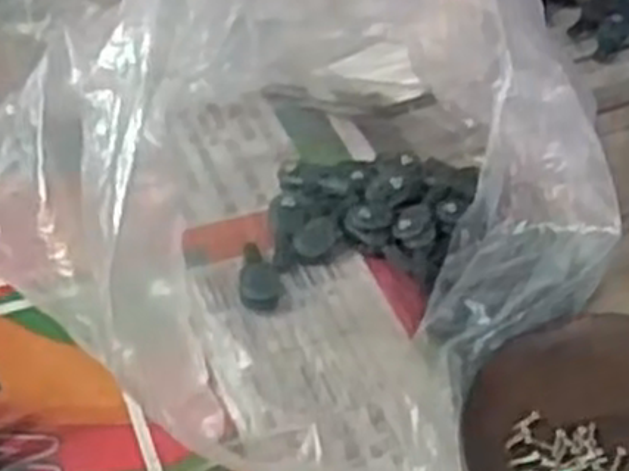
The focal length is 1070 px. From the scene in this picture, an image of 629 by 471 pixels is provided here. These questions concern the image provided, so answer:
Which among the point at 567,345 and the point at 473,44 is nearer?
the point at 567,345

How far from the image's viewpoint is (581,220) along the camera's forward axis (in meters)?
0.386

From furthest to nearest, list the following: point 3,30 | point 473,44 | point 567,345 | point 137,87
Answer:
point 3,30 → point 473,44 → point 567,345 → point 137,87

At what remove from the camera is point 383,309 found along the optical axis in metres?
0.400

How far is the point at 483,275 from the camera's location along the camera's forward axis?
1.264ft

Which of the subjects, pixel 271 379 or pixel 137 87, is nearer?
pixel 137 87

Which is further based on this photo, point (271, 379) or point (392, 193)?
point (392, 193)

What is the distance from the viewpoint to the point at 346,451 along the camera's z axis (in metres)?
0.352

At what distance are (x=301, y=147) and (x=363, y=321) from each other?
10.7cm

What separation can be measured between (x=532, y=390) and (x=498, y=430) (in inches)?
0.93

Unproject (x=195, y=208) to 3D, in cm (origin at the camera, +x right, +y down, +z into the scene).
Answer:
(-4.9, -1.1, 44.7)

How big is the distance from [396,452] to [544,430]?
0.049m

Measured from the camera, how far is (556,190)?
0.388 meters

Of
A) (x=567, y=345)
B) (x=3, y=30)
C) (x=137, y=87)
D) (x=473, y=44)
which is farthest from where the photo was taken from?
(x=3, y=30)

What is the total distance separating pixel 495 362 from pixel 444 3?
14.7 centimetres

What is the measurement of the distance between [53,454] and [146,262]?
70 millimetres

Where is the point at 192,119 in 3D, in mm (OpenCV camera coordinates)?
(-55, -52, 489)

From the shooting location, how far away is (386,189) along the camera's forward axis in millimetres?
434

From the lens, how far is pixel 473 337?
0.364 m

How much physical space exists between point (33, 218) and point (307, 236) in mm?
102

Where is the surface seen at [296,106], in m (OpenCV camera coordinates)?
(-0.008, -0.059, 0.494)

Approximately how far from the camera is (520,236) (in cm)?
39.4

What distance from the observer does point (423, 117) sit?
1.580 ft
